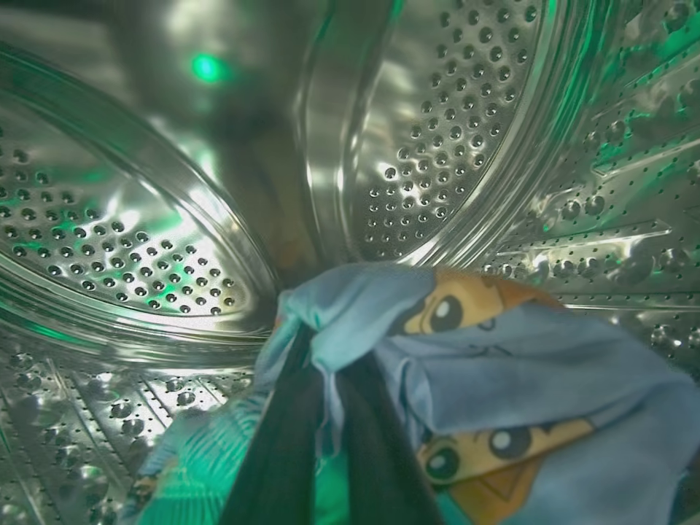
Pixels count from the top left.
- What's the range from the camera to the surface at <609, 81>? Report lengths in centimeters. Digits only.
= 23.7
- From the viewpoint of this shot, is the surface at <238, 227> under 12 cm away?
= No
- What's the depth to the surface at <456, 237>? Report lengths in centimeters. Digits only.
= 32.8
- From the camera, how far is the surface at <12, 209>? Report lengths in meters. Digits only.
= 0.252
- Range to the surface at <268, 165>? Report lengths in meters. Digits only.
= 0.261
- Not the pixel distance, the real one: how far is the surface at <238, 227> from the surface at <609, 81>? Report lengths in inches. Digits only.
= 11.2
